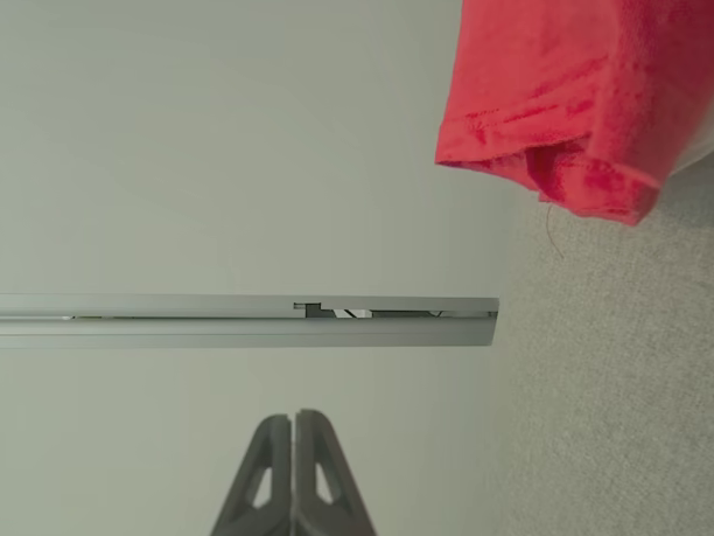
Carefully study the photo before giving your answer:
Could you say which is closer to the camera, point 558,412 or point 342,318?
point 558,412

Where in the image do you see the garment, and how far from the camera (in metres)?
(587, 49), 0.164 metres

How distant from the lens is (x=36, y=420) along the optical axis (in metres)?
0.736

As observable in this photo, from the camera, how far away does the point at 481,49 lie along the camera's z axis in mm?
217

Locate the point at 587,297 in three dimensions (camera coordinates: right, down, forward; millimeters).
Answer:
(102, 14, 277)

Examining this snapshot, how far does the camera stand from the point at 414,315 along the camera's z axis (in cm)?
77.5

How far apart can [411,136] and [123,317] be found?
16.55 inches

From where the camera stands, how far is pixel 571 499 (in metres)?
0.268

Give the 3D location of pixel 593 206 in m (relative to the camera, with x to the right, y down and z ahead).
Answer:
(0.066, -0.017, 0.179)

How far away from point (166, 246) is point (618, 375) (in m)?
0.577

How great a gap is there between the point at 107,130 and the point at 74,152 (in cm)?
4.9

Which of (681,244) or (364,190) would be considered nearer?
(681,244)

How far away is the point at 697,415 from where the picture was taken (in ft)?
0.642

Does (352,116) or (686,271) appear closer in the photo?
(686,271)

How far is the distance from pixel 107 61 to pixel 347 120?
0.271 metres

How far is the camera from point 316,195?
27.80 inches

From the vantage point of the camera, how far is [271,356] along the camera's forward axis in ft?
2.477

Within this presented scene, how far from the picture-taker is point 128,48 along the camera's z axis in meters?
0.646
